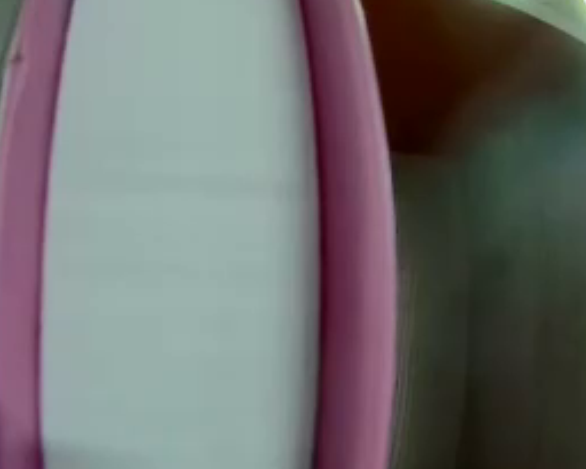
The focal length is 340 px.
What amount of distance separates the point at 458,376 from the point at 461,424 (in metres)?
0.03

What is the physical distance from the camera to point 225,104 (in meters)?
0.05

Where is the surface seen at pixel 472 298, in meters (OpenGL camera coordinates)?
(0.120, -0.037, -0.232)

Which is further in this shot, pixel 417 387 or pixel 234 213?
pixel 417 387

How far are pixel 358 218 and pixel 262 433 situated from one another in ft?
0.11

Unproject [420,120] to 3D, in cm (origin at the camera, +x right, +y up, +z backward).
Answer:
(7.7, 6.8, -21.8)

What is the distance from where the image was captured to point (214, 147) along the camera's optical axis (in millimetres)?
51

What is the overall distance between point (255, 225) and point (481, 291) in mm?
219

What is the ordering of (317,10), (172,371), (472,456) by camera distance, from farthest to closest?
(472,456) → (317,10) → (172,371)

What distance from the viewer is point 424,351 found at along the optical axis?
222 mm

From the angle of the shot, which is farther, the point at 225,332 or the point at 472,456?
the point at 472,456

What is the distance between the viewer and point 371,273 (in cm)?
4.9

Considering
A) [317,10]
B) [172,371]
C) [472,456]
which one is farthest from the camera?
[472,456]

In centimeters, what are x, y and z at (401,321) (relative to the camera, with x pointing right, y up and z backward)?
(7.0, -5.2, -22.3)

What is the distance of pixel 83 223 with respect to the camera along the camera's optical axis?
4.4 cm

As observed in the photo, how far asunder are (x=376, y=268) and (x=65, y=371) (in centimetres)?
4.6

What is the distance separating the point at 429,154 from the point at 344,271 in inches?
9.10

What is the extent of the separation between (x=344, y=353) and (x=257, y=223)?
2.2cm

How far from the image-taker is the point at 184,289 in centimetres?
4.5

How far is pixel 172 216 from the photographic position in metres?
0.05

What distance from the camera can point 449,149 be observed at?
0.25m

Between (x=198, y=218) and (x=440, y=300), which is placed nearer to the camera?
(x=198, y=218)

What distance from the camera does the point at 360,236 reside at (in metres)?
0.05
